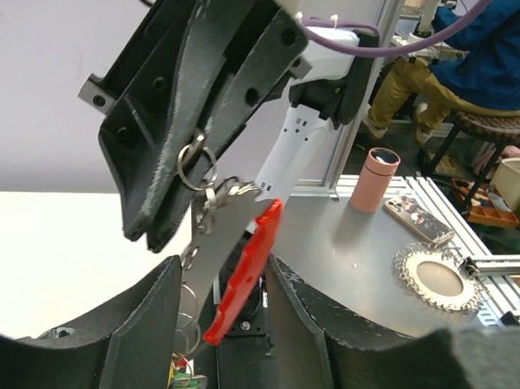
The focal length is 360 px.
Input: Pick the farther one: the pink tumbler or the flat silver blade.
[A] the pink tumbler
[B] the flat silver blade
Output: [A] the pink tumbler
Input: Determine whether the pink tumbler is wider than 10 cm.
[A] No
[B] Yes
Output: [A] No
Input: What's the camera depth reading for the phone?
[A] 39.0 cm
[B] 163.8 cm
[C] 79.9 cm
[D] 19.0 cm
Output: [C] 79.9 cm
